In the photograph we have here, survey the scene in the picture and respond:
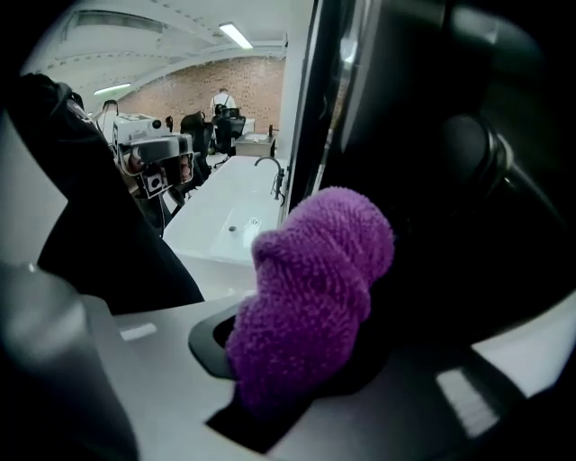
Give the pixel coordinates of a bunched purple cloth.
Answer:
(315,287)

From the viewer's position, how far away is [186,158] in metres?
0.163

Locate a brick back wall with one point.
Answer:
(198, 85)
